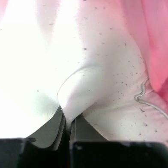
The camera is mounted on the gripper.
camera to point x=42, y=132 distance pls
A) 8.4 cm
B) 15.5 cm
A) 8.4 cm

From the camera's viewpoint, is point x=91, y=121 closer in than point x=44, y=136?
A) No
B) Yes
A) No

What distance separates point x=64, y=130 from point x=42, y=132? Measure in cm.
1.2 cm

